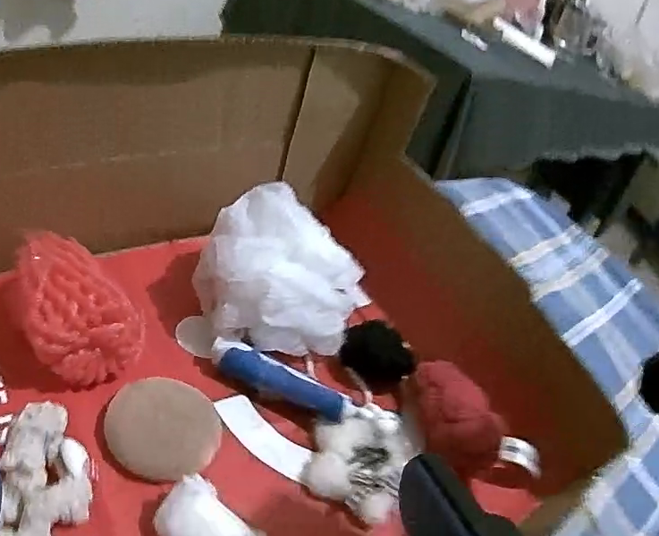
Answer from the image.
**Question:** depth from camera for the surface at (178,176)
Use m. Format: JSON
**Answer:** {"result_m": 0.31}

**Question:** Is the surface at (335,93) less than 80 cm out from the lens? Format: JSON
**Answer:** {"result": true}

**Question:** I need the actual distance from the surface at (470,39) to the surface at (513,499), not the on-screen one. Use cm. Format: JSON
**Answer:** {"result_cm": 88}

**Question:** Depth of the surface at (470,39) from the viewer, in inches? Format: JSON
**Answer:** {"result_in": 37}

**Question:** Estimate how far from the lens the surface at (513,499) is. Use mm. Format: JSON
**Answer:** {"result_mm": 285}

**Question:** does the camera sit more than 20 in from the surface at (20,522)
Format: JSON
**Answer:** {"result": false}

